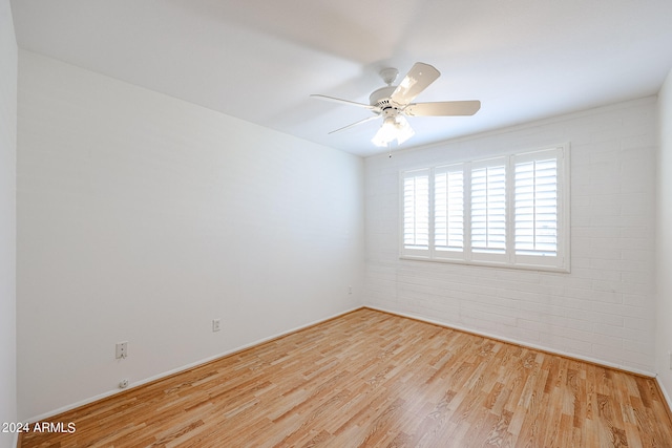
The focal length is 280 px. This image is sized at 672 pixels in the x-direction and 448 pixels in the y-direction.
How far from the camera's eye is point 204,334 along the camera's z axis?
277 centimetres

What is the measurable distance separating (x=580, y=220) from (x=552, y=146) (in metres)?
0.83

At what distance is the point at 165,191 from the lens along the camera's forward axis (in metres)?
2.53

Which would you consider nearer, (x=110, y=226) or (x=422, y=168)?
(x=110, y=226)

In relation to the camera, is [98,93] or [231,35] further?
[98,93]

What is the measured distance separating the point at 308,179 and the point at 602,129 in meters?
3.20

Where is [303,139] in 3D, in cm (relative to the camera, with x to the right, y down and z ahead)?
(-43, -114, 375)

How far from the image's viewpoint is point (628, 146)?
263cm

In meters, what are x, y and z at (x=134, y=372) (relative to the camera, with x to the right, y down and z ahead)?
(-1.67, 1.24, 2.32)

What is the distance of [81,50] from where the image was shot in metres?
1.90

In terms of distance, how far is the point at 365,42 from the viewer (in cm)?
178

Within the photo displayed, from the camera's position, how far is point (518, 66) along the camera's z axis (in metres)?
2.05

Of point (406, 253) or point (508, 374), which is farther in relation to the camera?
point (406, 253)

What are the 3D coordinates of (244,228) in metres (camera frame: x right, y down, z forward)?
(-1.02, 0.05, 3.12)

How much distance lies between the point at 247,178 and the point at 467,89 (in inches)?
92.4

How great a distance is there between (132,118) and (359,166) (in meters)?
3.15

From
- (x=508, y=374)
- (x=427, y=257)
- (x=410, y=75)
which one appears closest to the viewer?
(x=410, y=75)

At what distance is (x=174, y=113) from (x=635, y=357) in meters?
4.79

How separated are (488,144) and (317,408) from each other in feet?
11.2

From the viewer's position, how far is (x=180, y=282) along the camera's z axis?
2613 millimetres

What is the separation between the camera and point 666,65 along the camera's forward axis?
2039mm

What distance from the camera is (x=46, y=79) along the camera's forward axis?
6.43 feet

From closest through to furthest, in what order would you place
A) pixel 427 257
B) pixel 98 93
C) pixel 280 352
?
pixel 98 93 < pixel 280 352 < pixel 427 257
